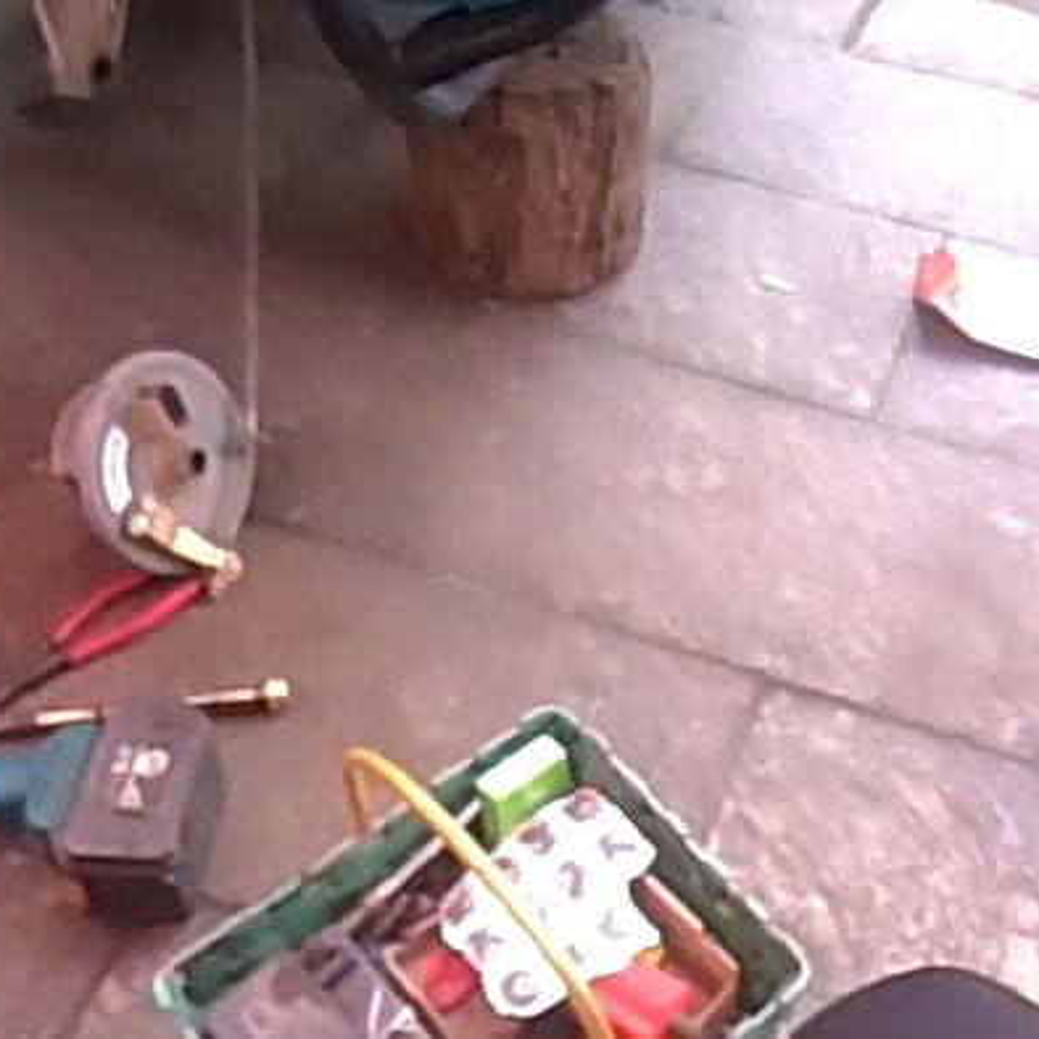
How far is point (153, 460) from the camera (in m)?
1.097
